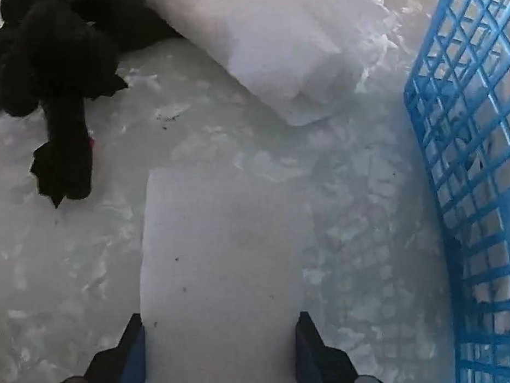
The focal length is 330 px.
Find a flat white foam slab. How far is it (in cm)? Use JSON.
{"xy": [225, 245], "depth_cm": 11.4}
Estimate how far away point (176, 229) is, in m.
0.116
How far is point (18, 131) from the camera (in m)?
0.137
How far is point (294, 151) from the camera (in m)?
0.129
